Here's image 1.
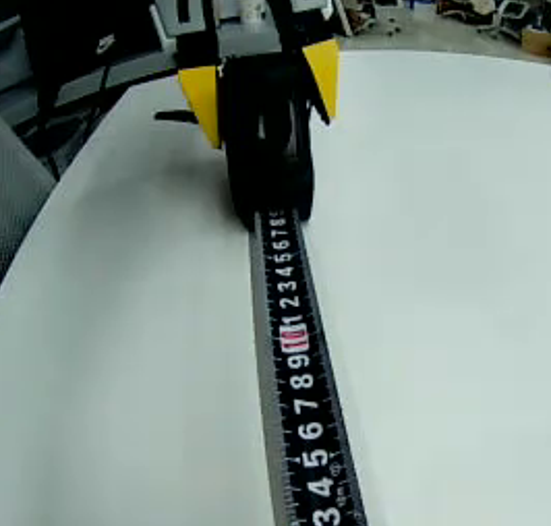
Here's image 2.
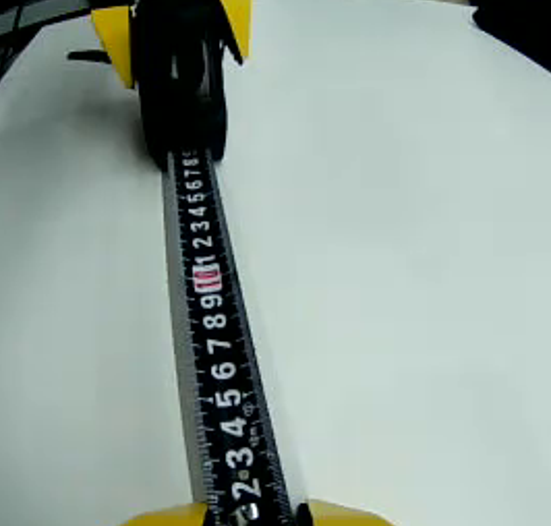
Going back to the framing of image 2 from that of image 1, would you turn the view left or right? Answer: right
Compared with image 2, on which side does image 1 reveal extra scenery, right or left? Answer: left
